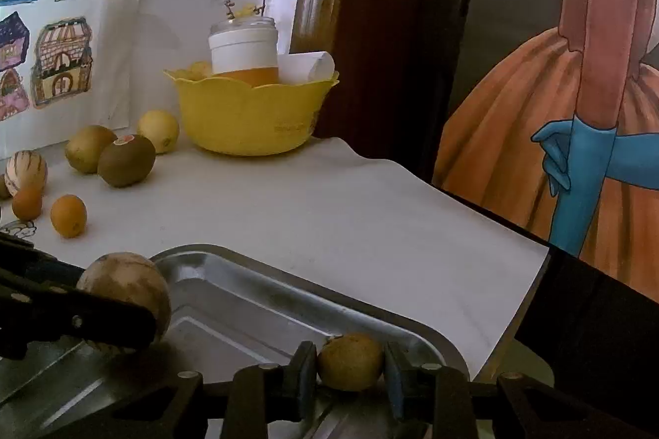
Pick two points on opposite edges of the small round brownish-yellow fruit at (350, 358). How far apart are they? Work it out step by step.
True span ≈ 2.3 cm
Opposite edges: (350, 334), (350, 391)
Apparent span = 391 − 334 = 57 px
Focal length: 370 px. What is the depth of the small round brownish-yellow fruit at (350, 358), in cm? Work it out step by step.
Distance from the camera = focal length × true span / apparent span = 370 × 2.3 / 57 = 14.9 cm
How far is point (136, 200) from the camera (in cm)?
29.9
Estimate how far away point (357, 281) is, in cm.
25.4
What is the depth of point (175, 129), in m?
0.387
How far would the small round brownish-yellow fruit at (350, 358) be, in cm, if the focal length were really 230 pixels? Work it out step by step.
Distance from the camera = focal length × true span / apparent span = 230 × 2.3 / 57 = 9.3 cm
